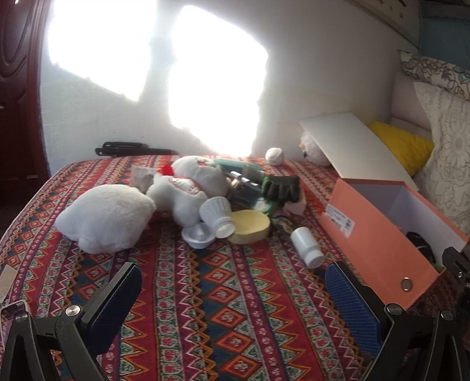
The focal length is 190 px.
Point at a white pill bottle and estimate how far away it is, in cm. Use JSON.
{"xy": [307, 246], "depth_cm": 30.3}
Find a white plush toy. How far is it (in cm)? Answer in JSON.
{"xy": [188, 188], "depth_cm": 38.7}
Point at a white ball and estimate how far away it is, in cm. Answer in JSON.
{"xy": [275, 156], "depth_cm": 68.3}
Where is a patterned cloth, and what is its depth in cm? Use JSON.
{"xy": [223, 293], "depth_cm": 25.4}
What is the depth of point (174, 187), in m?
0.378
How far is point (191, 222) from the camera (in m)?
0.356
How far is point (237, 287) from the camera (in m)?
0.266
